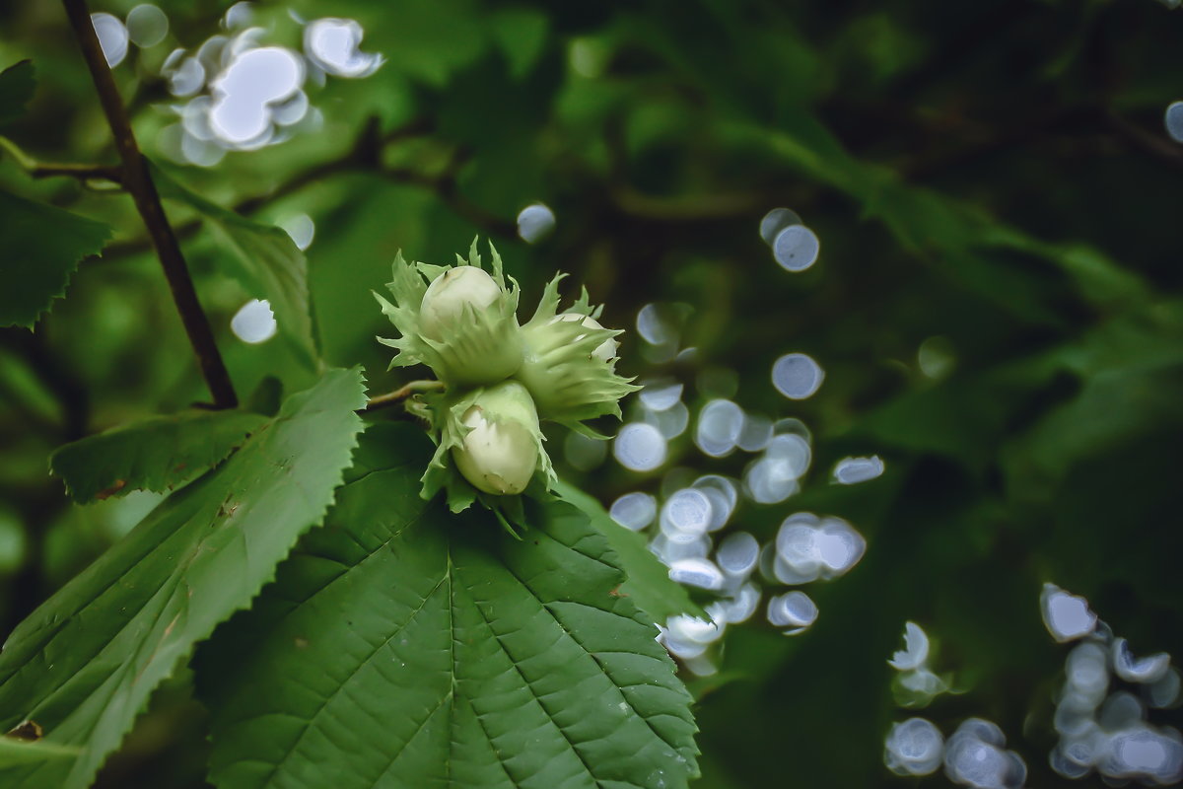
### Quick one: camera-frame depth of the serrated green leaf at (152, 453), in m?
roughly 0.224 metres

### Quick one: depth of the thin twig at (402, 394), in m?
roughly 0.227 metres

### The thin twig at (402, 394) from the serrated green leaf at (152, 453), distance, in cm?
roughly 4.9 centimetres

